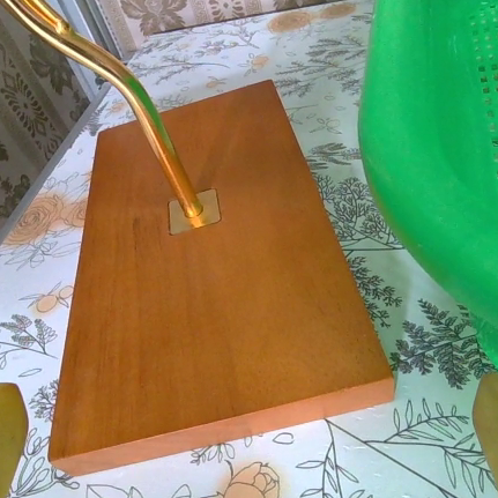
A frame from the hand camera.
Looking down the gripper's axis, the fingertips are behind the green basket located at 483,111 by 16.9 cm.
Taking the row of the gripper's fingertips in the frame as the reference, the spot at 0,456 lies below it.
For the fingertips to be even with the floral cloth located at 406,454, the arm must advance 2.8 cm.
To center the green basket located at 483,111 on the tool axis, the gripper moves 12.5 cm to the right and 2.9 cm up.
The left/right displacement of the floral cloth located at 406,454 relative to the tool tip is 5.1 cm to the right.
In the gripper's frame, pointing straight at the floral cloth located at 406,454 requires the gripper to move down.
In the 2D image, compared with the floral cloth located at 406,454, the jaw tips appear higher.
